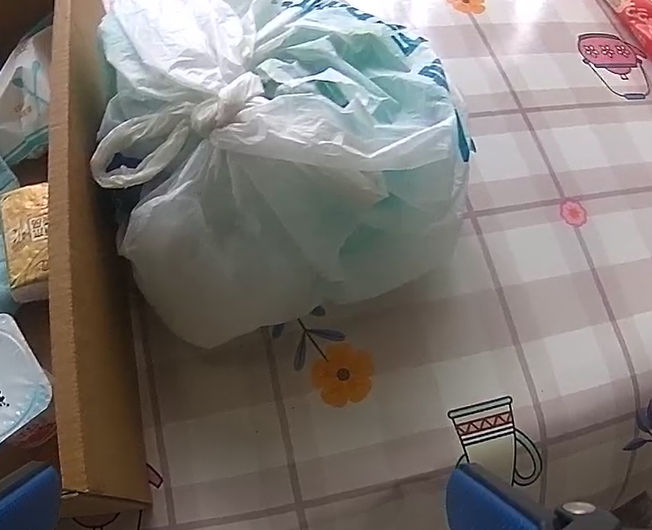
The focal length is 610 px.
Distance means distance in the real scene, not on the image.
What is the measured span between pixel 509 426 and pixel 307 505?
13.3 cm

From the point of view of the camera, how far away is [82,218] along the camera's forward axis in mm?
294

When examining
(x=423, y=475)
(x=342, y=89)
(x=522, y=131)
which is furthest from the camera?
(x=522, y=131)

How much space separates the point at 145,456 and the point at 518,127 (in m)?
0.360

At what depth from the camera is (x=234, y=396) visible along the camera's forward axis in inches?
13.74

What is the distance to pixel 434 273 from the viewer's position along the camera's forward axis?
390 millimetres

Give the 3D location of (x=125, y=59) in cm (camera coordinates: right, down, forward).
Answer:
(-10.0, -10.9, 29.0)

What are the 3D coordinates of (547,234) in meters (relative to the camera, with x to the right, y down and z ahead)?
(0.159, -0.024, 0.414)

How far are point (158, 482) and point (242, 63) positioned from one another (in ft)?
0.762

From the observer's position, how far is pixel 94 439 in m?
0.249

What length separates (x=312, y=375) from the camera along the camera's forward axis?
0.357 m

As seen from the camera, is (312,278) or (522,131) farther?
(522,131)

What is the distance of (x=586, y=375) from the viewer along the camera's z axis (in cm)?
37.0

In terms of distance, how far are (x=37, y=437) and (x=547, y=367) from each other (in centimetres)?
31.6

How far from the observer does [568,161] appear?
44.4cm

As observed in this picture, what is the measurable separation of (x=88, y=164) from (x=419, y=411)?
0.789ft

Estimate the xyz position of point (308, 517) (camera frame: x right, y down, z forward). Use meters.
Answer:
(-0.008, 0.144, 0.327)

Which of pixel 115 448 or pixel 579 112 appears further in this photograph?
pixel 579 112

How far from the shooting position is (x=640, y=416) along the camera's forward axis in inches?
14.46

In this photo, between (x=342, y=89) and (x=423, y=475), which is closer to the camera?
(x=342, y=89)

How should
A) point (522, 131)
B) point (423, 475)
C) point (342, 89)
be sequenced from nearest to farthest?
1. point (342, 89)
2. point (423, 475)
3. point (522, 131)

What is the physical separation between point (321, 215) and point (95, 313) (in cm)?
12.2

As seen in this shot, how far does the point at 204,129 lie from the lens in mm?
269
